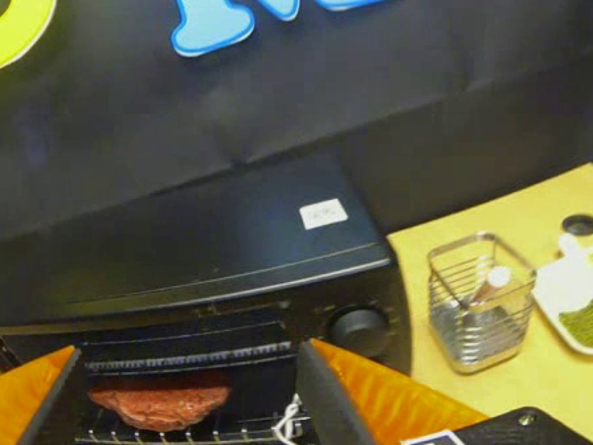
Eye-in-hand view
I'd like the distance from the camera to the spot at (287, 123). Roughly 53.1 cm.
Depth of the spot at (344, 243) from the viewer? Roughly 26.2 cm.
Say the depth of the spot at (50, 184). Roughly 56.4 cm.
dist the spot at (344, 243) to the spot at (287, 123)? Roughly 31.4 cm.
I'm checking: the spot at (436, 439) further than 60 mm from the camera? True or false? True.
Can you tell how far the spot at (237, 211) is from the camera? Roughly 36.1 cm.
